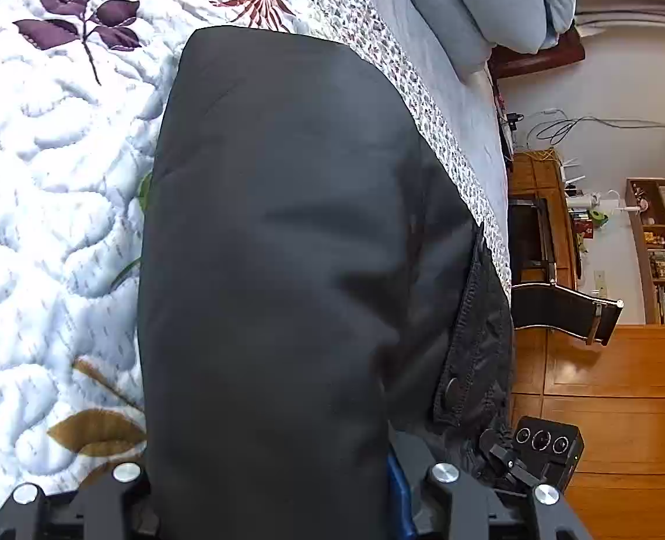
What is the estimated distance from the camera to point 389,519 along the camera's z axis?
0.078 metres

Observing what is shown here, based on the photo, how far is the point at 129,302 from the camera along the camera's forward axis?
3.56 inches

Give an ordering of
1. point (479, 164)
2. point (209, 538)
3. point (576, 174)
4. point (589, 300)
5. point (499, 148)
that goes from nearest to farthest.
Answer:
point (209, 538), point (479, 164), point (499, 148), point (589, 300), point (576, 174)

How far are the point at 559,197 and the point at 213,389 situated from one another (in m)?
2.395

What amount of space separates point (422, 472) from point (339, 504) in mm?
25

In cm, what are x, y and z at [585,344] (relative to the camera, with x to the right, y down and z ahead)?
(134.7, 32.9, 151.1)

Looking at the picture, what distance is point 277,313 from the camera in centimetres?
8.5

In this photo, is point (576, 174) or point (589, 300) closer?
point (589, 300)

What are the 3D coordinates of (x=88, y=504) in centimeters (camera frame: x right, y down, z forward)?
(-5.2, 5.0, 5.2)

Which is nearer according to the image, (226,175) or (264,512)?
(264,512)

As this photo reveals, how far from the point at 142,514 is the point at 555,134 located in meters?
2.554

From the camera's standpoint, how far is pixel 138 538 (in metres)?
0.053

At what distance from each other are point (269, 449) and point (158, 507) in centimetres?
3.1

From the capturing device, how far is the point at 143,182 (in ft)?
0.319

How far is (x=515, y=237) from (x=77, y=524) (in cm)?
181.8

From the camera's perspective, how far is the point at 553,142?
1.940m

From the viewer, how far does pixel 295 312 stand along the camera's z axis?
86mm

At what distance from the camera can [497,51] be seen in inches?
54.90

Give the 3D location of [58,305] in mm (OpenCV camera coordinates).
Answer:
(-68, 7, 70)

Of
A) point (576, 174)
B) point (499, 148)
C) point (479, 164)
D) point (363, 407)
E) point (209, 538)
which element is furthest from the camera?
point (576, 174)

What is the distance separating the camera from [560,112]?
1.737 m

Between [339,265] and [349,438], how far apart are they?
45 mm

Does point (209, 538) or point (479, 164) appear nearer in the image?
point (209, 538)
